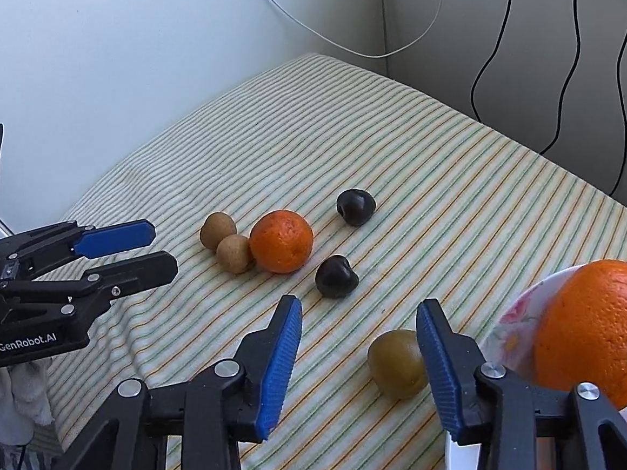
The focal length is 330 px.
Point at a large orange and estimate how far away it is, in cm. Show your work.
Position in the image: (282, 237)
Endpoints: (259, 264), (304, 219)
Size in pixels = sqrt((304 - 259)^2 + (264 - 219)^2) = 64 px
Physical size: about 3.7 cm
Distance from the camera = focal length * physical size / size in pixels = 330 * 3.7 / 64 = 19.1 cm
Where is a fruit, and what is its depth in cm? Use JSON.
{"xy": [604, 328], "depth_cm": 9.3}
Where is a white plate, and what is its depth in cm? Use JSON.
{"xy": [508, 344], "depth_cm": 13.5}
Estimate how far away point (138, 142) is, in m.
0.32
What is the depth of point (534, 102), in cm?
35.0
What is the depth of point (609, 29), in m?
0.22
